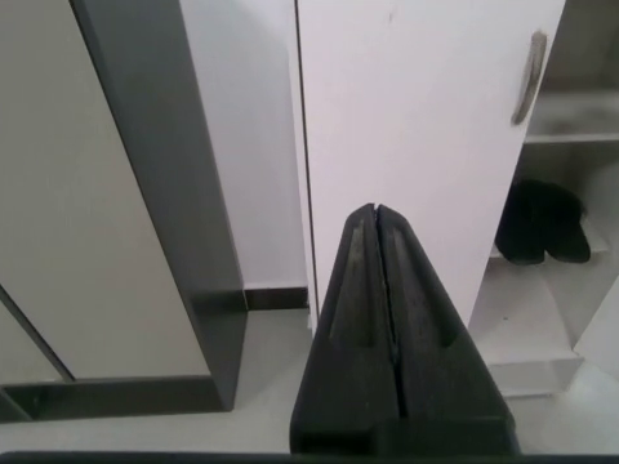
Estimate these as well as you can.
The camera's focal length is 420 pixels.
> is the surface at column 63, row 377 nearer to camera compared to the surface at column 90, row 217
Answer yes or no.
no
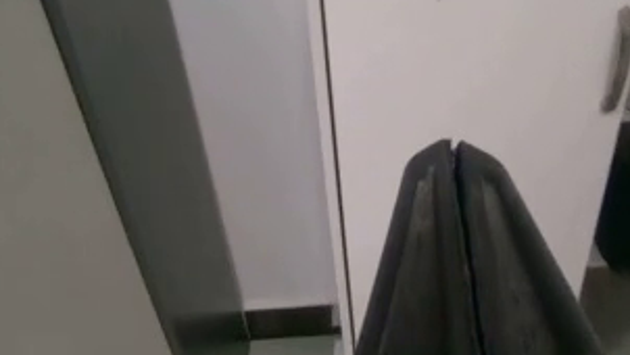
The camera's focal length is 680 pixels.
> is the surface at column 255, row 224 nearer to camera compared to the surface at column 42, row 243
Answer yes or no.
no
